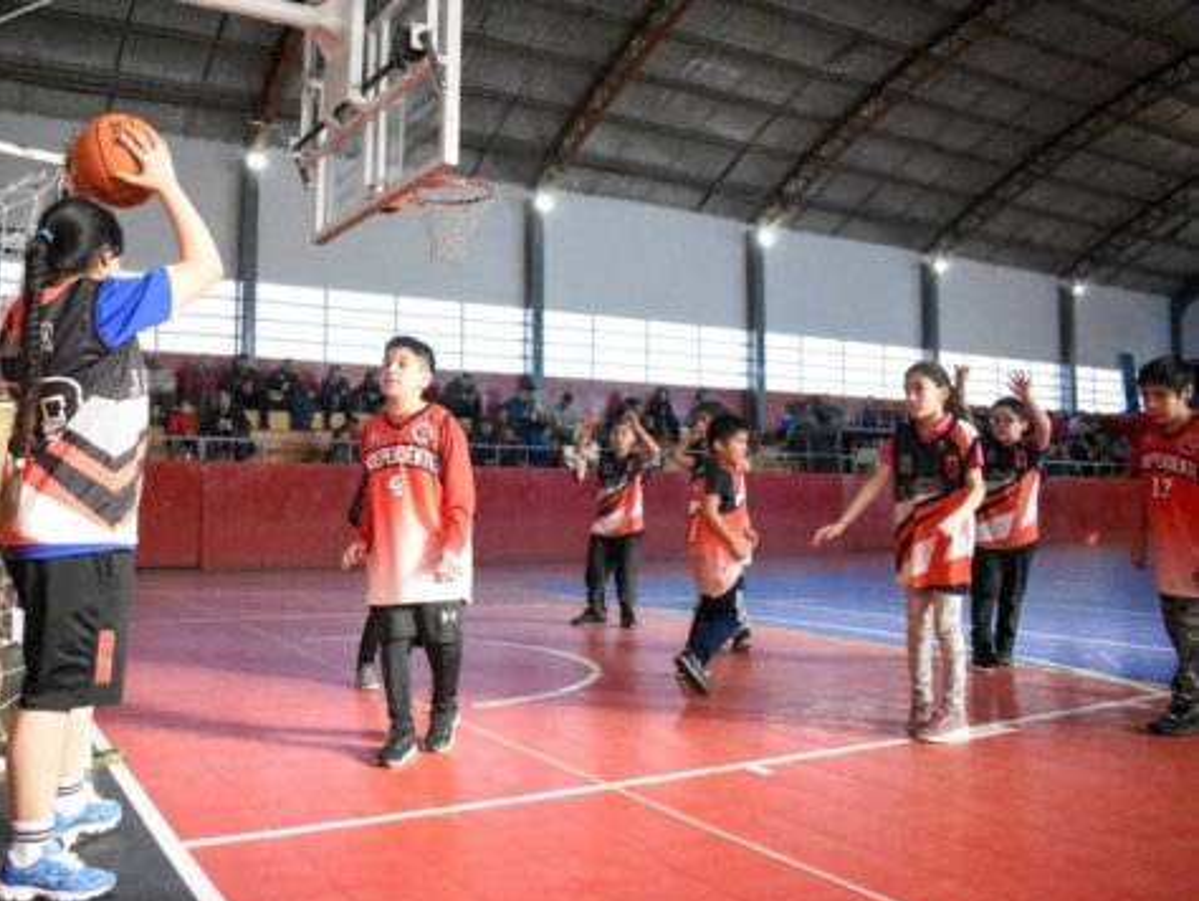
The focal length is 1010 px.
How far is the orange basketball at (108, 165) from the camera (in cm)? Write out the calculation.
Endpoints: (110, 112), (110, 207)
Physical span ≈ 28.8 cm
Span in pixels = 207 - 112 = 95 px
Depth = focal length · physical span / span in pixels = 1010 · 28.8 / 95 = 306.2 cm
